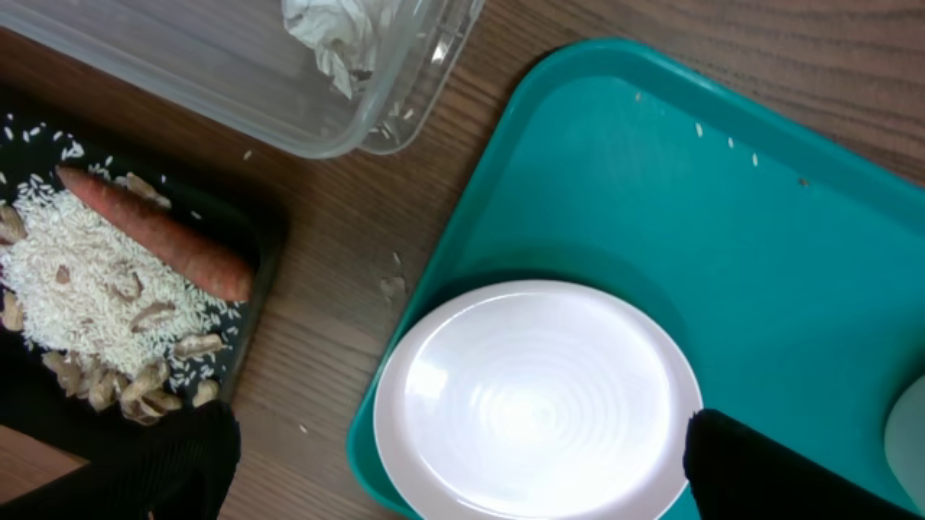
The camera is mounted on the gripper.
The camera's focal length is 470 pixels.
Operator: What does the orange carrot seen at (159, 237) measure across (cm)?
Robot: 2.2
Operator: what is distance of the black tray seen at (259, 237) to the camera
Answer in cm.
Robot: 25.5
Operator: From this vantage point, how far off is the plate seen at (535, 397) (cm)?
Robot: 28.6
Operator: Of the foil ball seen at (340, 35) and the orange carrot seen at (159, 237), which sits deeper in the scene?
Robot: orange carrot
